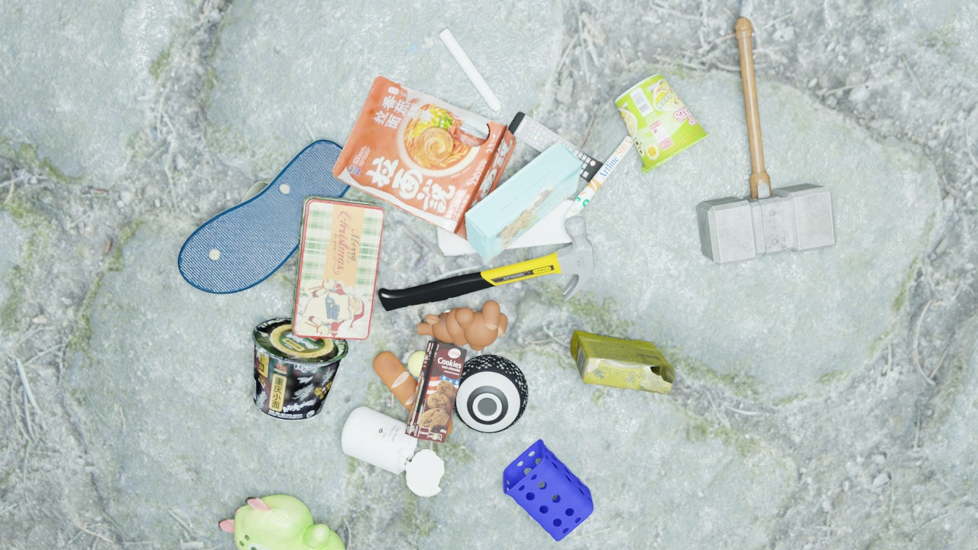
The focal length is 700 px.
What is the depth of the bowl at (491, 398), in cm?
105.3
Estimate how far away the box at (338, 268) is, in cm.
101.6
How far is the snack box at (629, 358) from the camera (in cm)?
97.1
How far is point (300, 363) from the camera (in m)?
0.982
